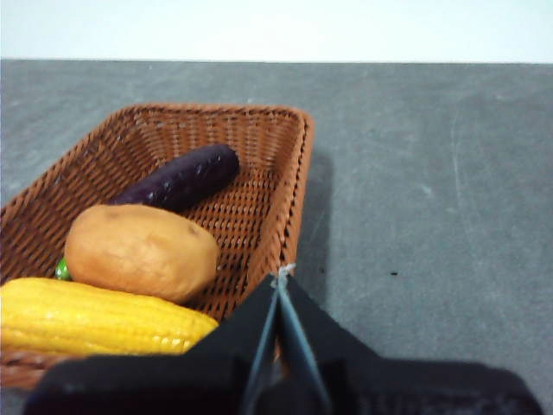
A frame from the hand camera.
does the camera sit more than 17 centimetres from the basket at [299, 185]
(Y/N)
Y
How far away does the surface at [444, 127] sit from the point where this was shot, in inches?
18.8 inches
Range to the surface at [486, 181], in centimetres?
38.2 centimetres
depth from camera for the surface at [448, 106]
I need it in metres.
0.528 metres
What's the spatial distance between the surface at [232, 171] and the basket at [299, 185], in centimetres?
9.6 centimetres
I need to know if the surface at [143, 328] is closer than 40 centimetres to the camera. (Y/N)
Y
